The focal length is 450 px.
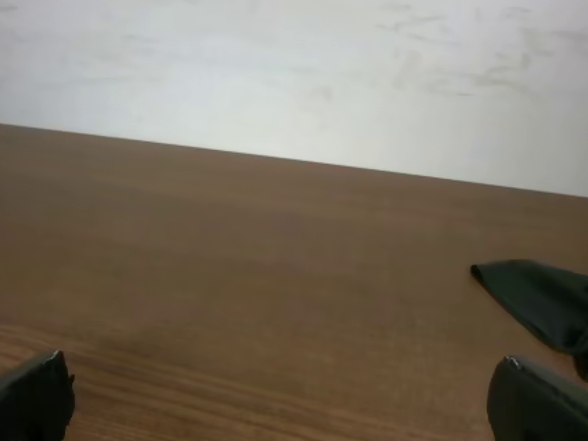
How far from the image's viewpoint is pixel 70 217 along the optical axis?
470 millimetres

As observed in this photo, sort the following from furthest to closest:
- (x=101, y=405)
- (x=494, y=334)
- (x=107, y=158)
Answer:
1. (x=107, y=158)
2. (x=494, y=334)
3. (x=101, y=405)

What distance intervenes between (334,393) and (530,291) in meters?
0.21

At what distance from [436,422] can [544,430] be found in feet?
0.76

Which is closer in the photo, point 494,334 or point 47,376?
point 47,376

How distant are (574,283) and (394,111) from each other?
0.29m

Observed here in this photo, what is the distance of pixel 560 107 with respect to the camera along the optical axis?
1.802ft

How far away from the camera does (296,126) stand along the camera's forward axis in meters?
0.62

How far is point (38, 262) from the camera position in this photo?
0.40 metres

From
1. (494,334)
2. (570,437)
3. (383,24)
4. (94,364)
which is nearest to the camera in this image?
(570,437)

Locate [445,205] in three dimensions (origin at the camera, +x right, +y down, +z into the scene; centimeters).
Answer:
(18.2, -1.8, 54.4)

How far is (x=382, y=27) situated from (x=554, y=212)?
30.5 cm

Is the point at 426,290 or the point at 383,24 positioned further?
the point at 383,24

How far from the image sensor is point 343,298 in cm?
38.6

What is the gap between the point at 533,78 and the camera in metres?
0.54

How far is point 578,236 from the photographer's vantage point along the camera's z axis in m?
0.50

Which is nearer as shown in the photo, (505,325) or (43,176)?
(505,325)

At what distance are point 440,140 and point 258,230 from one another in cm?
28.4

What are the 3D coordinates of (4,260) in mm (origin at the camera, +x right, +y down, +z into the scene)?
(-263, 36, 399)

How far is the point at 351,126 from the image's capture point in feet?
1.98

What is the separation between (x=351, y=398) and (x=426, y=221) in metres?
0.27

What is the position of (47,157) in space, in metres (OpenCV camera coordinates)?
(-0.333, -0.086, 0.595)

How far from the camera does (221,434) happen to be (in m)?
0.27
